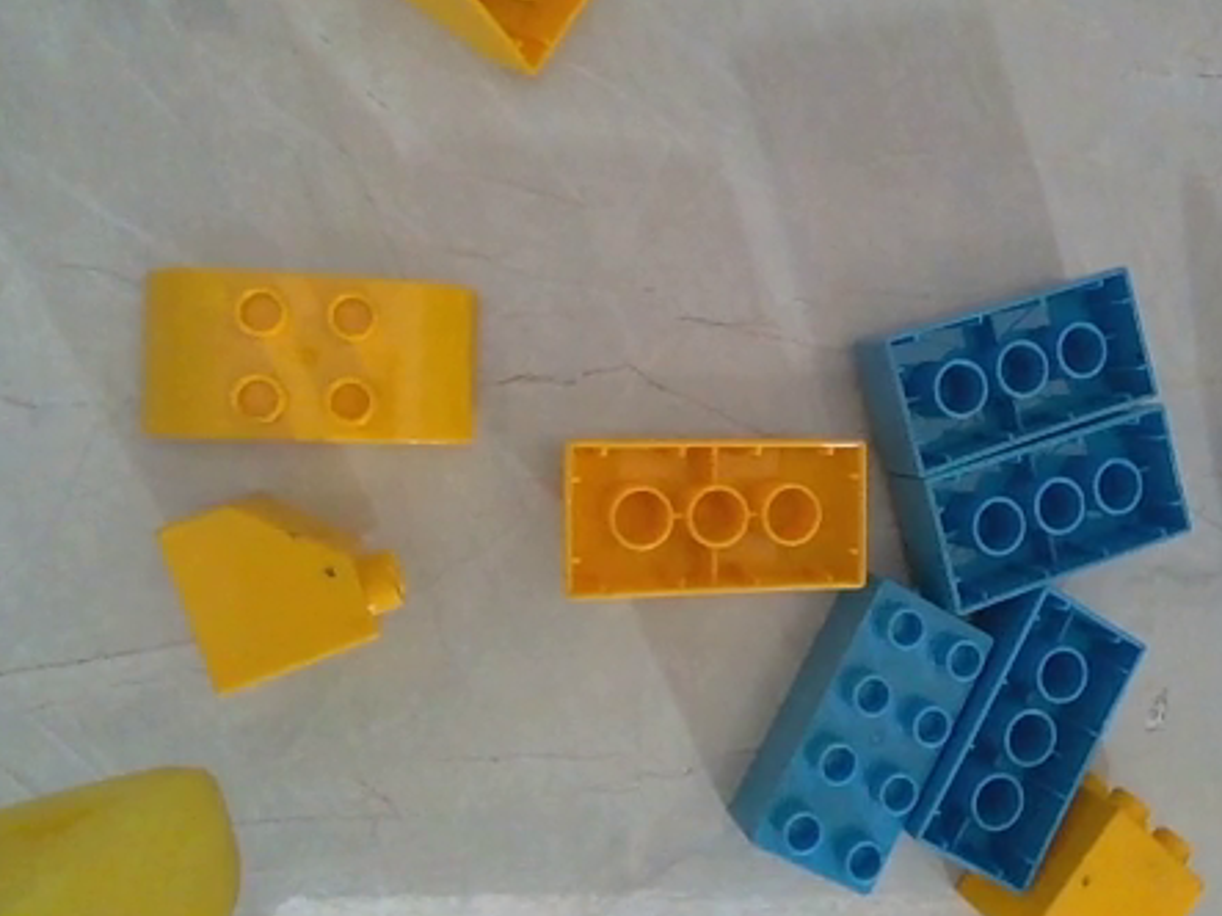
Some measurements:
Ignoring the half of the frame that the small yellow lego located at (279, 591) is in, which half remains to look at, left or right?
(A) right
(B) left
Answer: (A)
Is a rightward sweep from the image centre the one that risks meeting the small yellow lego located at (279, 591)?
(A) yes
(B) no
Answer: (B)
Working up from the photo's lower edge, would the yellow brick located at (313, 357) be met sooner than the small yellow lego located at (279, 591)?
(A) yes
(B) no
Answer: (B)
